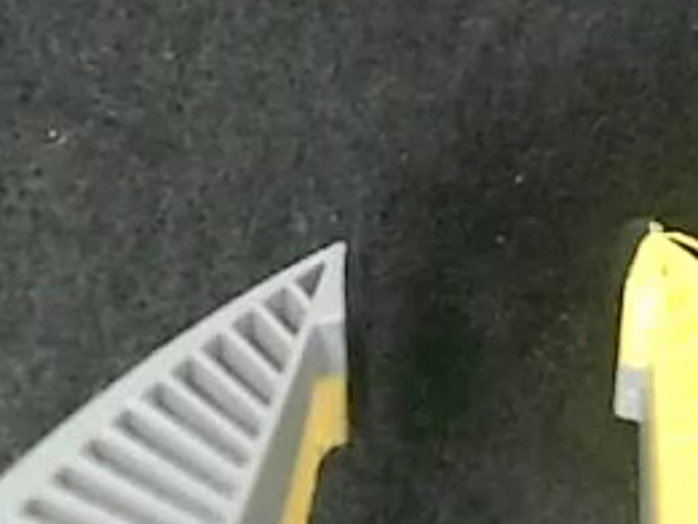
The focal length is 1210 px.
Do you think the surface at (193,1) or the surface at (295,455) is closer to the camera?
surface at (295,455)
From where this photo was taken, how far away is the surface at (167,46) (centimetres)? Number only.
13.4
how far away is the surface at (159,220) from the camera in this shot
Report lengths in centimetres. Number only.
13.8
